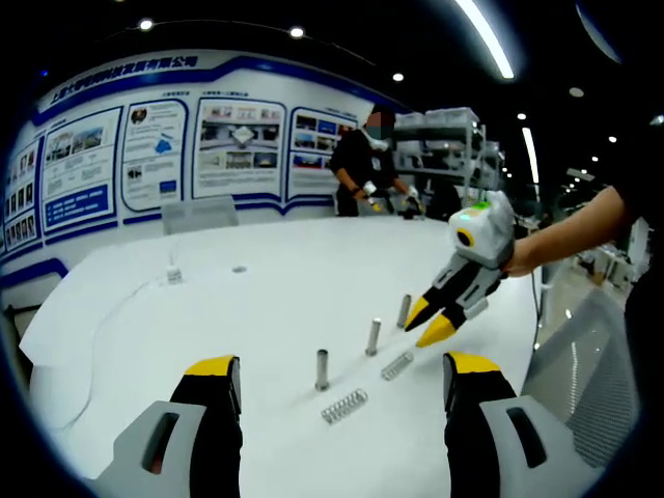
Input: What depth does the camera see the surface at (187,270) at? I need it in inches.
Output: Approximately 19.1 in.
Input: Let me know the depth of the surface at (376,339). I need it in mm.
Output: Its depth is about 272 mm.
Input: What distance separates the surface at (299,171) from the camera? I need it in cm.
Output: Maybe 233.9 cm.
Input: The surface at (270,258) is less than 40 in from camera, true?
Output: Yes.
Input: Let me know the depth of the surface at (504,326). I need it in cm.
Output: I'd estimate 32.6 cm.
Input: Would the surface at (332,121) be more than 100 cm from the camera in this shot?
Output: Yes.
